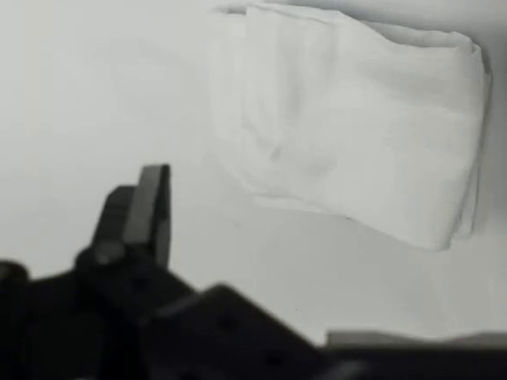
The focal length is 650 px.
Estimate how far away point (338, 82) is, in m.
0.420
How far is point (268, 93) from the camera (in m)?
0.444
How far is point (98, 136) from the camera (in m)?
0.583
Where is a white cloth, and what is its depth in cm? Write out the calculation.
Location: (348, 96)
Opposite edges: (211, 99), (478, 147)
Size in pixels = sqrt((478 - 211)^2 + (147 - 99)^2) = 271 px
Actual size ≈ 19.0 cm
Depth = focal length * actual size / size in pixels = 650 * 19.0 / 271 = 45.6 cm
